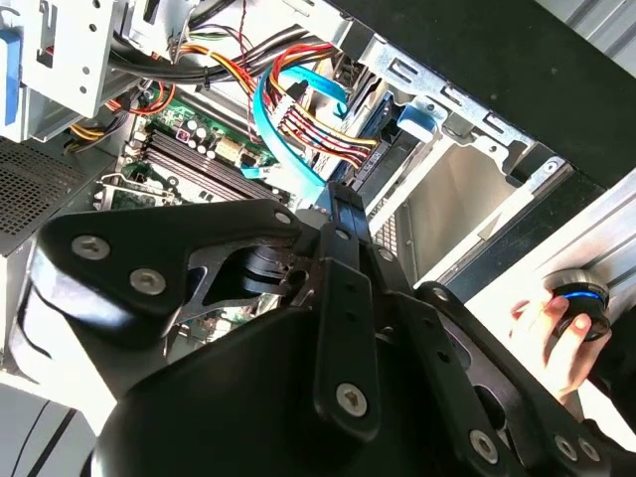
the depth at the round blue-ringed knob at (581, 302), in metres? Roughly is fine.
Its depth is about 0.40 m.

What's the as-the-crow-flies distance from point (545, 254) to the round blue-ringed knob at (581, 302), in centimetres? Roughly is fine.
That's roughly 6 cm.

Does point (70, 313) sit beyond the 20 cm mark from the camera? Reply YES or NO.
NO

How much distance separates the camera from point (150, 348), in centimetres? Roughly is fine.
Point (150, 348) sits about 7 cm away.

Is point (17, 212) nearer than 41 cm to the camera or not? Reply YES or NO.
YES

